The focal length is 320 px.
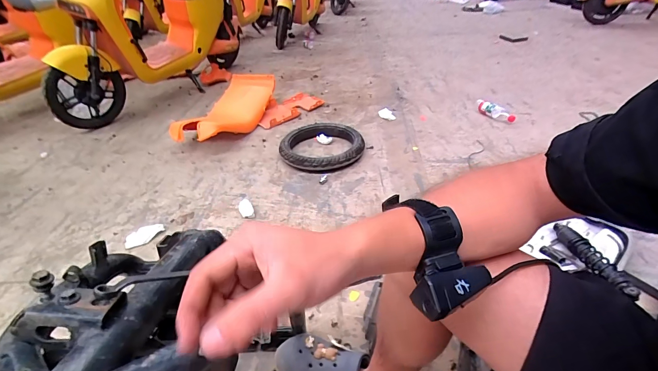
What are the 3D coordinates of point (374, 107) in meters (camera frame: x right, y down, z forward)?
(0.249, -0.429, 1.749)

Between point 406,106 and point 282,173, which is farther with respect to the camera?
point 406,106

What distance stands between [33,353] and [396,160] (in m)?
1.19

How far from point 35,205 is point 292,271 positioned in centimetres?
144.8

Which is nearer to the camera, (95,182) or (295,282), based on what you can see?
(295,282)

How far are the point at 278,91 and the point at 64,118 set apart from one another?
1.12m

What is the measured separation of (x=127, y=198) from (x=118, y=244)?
9.14 inches

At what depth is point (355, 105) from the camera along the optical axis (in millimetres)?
1779

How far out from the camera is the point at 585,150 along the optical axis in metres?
0.26

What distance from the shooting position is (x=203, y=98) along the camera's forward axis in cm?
203.6

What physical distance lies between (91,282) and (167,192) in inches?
36.83

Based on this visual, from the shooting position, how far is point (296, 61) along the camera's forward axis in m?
2.50

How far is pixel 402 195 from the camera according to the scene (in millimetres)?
1147

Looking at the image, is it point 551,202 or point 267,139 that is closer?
point 551,202

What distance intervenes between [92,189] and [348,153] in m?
1.01

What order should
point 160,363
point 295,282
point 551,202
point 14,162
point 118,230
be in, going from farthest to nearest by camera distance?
point 14,162 > point 118,230 > point 551,202 > point 160,363 > point 295,282

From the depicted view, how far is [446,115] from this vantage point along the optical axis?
164.4 centimetres

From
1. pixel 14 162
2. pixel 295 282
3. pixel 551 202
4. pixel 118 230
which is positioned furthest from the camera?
pixel 14 162

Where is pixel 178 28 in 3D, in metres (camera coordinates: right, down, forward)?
(-0.984, -1.025, 2.077)

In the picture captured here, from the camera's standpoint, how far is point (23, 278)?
91.4 cm

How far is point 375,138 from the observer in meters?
1.46

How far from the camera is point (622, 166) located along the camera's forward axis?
0.24m

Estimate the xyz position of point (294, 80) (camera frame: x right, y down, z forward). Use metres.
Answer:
(-0.230, -0.696, 2.113)
